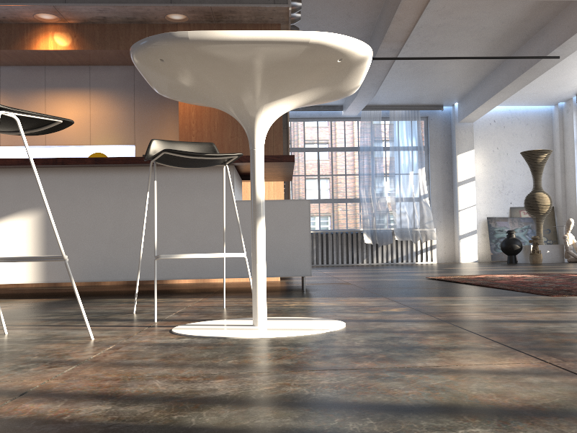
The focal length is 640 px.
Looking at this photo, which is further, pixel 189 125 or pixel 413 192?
pixel 413 192

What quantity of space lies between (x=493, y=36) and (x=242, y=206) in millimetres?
8009

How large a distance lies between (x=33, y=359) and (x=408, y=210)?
14.3 metres

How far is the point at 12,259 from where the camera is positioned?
87.4 inches

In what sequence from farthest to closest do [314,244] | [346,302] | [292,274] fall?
[314,244] → [292,274] → [346,302]

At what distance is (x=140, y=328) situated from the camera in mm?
2401

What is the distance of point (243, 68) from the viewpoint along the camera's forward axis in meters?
2.09

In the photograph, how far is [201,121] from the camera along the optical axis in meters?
6.72

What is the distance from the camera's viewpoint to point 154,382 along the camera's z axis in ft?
4.38

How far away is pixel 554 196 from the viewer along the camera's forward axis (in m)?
16.1

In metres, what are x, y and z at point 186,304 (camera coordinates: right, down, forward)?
(-0.56, 0.49, 3.58)

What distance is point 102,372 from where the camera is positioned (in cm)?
148

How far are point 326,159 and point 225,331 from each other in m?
14.1

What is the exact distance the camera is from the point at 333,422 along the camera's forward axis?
3.16 ft

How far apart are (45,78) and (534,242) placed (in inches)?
355

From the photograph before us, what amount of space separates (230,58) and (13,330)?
1324mm

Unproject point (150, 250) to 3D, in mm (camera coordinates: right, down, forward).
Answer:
(-967, 238, 4537)

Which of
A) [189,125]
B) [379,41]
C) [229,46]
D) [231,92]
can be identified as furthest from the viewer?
[379,41]

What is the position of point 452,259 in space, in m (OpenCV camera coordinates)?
(4.15, 1.08, 15.97)

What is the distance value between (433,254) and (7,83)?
1097 centimetres

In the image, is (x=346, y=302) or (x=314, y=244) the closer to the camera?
(x=346, y=302)

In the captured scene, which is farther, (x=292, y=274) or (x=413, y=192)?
(x=413, y=192)

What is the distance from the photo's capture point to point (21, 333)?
2347 mm
